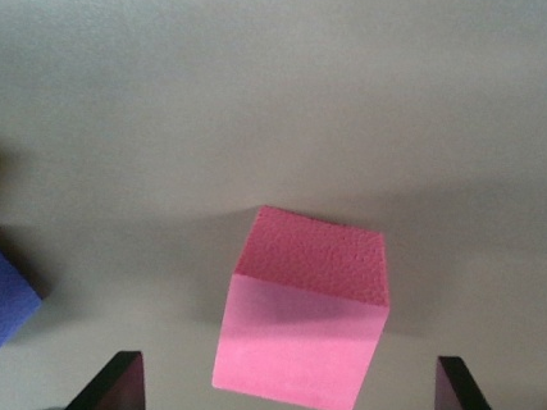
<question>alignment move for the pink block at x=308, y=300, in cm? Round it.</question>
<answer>1cm right and 2cm up.</answer>
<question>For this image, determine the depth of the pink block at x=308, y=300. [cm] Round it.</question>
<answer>19cm.</answer>
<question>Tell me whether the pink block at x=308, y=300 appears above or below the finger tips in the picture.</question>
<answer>Above.</answer>
